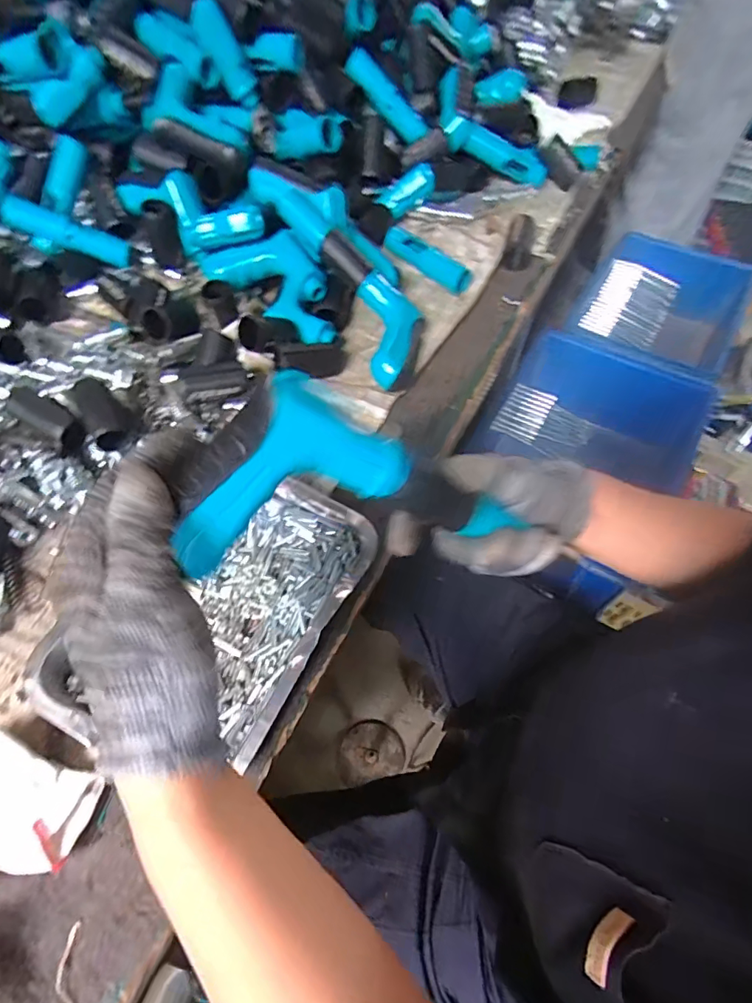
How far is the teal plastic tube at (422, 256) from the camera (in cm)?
58.0
